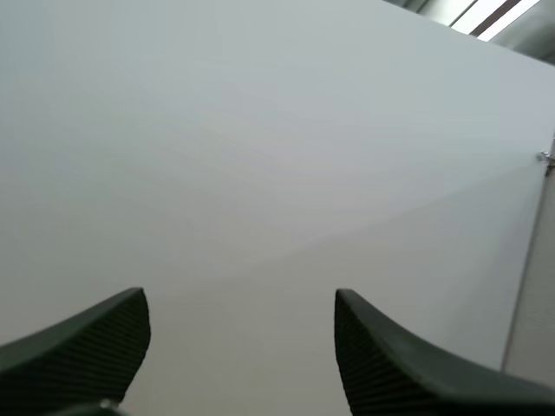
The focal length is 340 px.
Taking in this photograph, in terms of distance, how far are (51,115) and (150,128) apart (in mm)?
140

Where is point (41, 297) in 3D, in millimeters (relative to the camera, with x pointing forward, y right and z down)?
(449, -322, 117)

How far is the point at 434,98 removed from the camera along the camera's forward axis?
0.541 metres

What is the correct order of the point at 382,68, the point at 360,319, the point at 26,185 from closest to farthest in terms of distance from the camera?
the point at 360,319 < the point at 26,185 < the point at 382,68

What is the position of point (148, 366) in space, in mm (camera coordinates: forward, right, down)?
(454, -178, 211)

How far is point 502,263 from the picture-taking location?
1.740 ft

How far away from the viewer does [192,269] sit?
477 mm

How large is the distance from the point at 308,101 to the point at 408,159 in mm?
181

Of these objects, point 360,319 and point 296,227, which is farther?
point 296,227

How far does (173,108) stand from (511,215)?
560mm

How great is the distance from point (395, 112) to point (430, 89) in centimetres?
7.3

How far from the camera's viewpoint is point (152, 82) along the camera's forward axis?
0.502 metres

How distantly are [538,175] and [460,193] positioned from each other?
0.150 meters

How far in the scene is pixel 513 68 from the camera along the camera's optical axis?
56.6 centimetres

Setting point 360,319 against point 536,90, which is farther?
point 536,90

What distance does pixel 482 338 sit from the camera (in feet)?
1.689

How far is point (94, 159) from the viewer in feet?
1.576

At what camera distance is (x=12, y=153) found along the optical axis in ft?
1.536

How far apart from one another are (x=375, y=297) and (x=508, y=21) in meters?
1.661

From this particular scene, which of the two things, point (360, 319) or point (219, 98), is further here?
point (219, 98)

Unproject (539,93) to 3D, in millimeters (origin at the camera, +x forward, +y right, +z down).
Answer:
(568, 444, -202)

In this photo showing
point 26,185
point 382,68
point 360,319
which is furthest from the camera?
point 382,68

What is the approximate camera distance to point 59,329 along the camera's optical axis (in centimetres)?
8.1
